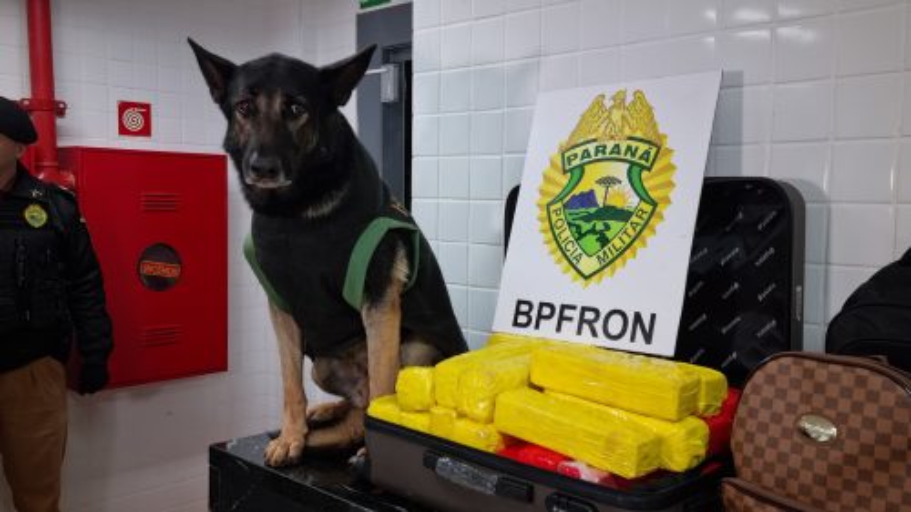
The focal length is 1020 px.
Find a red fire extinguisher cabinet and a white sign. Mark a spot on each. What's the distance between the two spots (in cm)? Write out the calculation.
Red fire extinguisher cabinet: at (159, 257), depth ~ 339.8 cm
White sign: at (607, 214), depth ~ 202.2 cm
Gap in the image plane ~ 128.9 cm
Depth gap = 339.8 - 202.2 = 137.6 cm
Straight-line distance = sqrt(gap in the image plane**2 + depth gap**2) = sqrt(128.9**2 + 137.6**2) = 188.5 cm
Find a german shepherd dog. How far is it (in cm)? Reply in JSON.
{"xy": [328, 245], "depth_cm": 194.3}
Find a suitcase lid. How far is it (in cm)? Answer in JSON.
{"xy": [744, 276], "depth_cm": 195.8}
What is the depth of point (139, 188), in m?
3.312
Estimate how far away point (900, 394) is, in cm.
146.2
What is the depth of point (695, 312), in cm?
202.7
